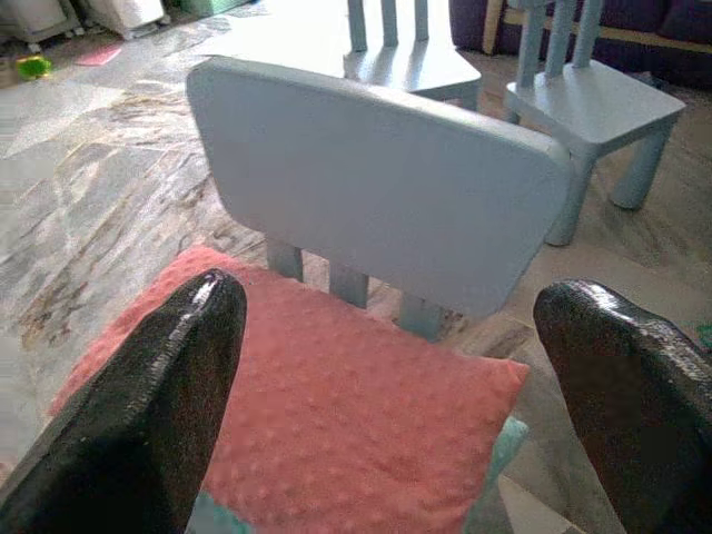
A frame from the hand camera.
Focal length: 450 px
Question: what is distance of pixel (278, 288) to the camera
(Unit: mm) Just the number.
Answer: 491

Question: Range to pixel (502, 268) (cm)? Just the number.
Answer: 38.3

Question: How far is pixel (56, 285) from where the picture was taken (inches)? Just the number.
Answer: 44.3

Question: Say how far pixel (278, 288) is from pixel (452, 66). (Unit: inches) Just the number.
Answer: 36.8

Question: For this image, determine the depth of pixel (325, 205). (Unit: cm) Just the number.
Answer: 44.5

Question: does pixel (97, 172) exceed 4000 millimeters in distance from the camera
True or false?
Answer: false

